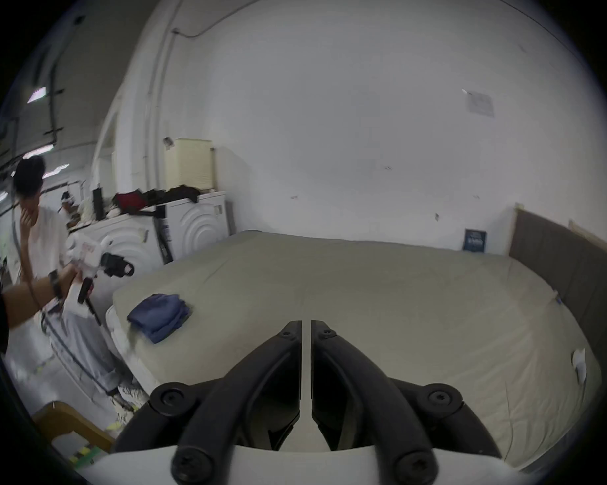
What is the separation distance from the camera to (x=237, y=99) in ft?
4.142

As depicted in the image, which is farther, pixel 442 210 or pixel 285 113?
pixel 285 113

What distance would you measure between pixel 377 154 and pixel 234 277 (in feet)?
3.433

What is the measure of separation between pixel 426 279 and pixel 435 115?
98.2cm

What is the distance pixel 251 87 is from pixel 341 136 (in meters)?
0.918

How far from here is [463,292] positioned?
0.508m

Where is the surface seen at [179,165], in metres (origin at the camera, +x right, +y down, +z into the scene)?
(-0.968, -0.603, 1.176)

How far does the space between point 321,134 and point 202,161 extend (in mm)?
1025

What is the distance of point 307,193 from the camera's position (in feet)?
4.196

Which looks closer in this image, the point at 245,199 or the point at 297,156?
the point at 297,156

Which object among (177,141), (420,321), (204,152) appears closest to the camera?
(420,321)

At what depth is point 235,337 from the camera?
1.440 feet

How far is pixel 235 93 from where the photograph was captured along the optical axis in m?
1.249

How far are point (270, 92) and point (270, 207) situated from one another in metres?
0.937

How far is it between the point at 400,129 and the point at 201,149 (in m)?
1.523

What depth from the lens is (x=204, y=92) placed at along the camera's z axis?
136.7 centimetres

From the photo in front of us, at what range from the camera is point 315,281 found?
703mm

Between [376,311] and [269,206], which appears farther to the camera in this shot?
[269,206]

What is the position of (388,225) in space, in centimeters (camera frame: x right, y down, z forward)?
(54.1, -10.8, 111.7)

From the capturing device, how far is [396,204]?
1.057 meters

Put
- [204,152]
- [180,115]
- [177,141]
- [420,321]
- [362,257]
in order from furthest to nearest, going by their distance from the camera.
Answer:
1. [180,115]
2. [204,152]
3. [177,141]
4. [362,257]
5. [420,321]

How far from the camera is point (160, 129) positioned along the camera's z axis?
1.391 meters

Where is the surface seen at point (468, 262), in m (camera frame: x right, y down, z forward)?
(0.840, 0.101, 0.704)
